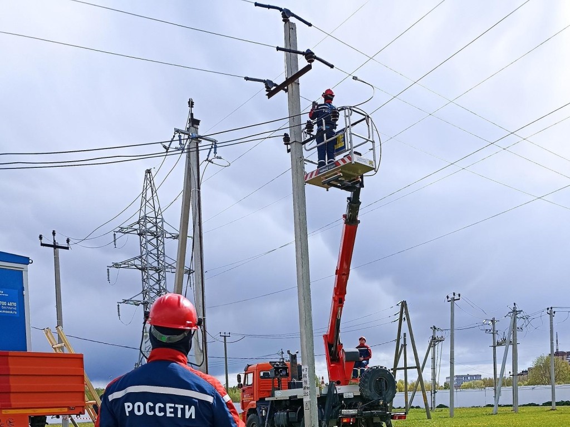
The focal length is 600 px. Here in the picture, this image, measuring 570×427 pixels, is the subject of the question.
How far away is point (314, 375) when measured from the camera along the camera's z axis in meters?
13.5

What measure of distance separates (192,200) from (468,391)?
6162 centimetres

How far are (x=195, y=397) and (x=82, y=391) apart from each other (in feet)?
35.1

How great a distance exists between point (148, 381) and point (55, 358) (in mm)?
10065

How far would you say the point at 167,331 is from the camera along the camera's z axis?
3.31 meters

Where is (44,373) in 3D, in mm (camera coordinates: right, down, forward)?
(-4744, 3172, 11906)

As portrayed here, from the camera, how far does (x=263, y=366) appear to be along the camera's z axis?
21.3 meters

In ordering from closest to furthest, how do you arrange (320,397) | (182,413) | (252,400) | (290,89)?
1. (182,413)
2. (290,89)
3. (320,397)
4. (252,400)

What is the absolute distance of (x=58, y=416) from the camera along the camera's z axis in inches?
512

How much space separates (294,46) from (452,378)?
28983mm

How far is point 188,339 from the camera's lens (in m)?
3.41

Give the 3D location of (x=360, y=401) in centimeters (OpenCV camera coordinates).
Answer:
(223, 557, 1781)

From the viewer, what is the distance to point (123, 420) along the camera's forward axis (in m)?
3.19

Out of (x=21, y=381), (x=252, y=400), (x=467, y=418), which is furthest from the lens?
(x=467, y=418)

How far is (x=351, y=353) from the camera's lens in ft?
59.7

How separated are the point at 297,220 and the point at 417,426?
1359 cm

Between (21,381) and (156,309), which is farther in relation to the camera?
(21,381)

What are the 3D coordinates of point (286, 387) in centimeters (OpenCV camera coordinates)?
(7, 618, 2134)

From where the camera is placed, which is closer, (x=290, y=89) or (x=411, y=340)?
(x=290, y=89)

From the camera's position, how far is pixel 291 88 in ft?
49.2

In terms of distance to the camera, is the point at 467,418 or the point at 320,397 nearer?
the point at 320,397

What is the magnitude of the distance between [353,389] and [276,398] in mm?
2759

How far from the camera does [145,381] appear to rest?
10.3ft
